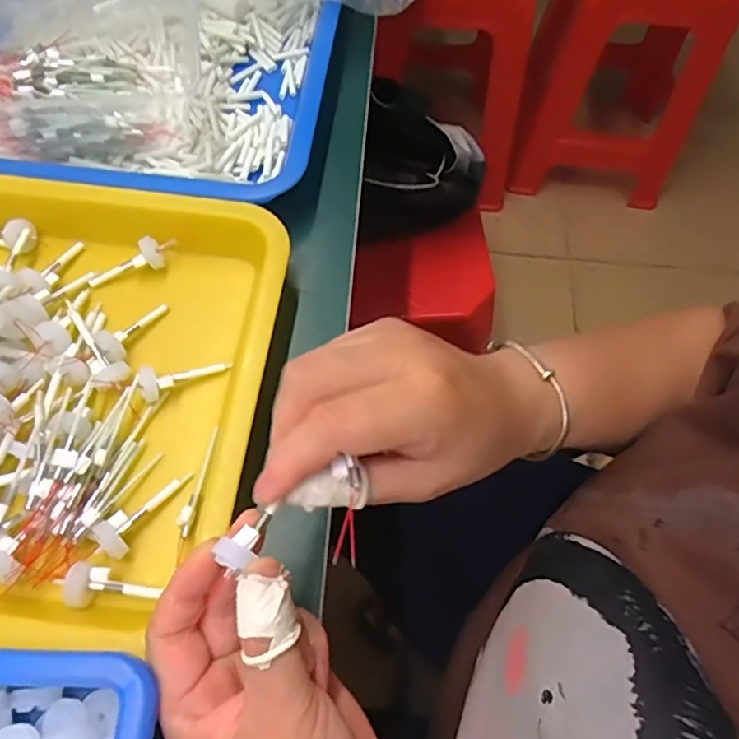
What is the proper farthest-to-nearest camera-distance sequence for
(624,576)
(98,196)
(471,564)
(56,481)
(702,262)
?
(702,262)
(471,564)
(98,196)
(56,481)
(624,576)

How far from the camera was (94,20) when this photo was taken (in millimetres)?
462

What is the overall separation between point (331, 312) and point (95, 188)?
17.1 cm

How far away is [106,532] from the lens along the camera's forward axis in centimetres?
29.5

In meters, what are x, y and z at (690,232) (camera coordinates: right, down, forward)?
(0.713, -0.304, 1.326)

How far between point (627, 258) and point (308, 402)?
1230 mm

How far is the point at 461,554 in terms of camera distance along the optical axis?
607mm

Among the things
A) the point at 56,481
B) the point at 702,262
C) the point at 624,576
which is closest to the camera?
the point at 624,576

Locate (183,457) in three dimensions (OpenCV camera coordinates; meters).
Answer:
(-0.102, 0.048, 0.328)

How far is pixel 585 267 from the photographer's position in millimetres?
1285

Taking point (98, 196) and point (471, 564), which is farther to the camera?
point (471, 564)

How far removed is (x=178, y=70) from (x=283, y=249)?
195 millimetres

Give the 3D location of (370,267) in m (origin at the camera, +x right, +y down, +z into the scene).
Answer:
(0.001, -0.112, 0.653)

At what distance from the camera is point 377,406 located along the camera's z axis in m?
0.228

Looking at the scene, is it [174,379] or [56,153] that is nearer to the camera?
[174,379]

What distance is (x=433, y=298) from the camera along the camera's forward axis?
0.687 m

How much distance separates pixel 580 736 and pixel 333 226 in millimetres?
320

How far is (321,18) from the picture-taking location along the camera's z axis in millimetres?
488

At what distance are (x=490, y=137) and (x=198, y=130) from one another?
100.2 centimetres

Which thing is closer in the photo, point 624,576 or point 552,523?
point 624,576

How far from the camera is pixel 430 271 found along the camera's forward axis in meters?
0.687

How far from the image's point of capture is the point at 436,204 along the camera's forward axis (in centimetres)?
66.1

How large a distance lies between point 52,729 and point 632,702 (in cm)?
24.1
